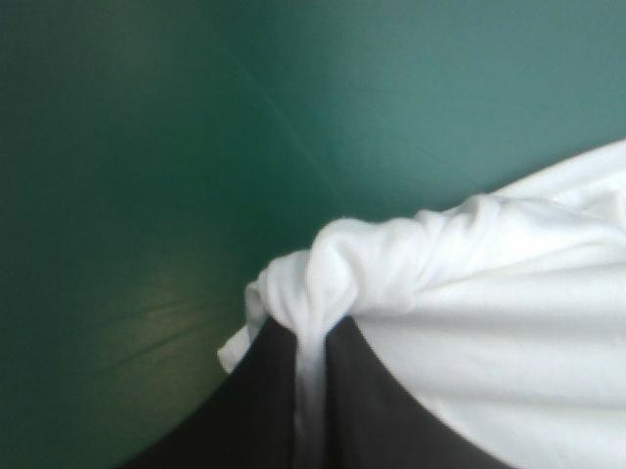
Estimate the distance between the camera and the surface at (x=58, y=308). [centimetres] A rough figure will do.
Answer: I'd estimate 20 centimetres.
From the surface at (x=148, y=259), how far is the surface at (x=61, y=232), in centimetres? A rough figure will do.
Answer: About 4 centimetres, straight-line.
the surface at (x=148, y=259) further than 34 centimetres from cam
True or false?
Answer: false
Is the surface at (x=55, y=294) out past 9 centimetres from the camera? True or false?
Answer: true
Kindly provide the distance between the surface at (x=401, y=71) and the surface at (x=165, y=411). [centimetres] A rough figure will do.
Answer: 16 centimetres or so.
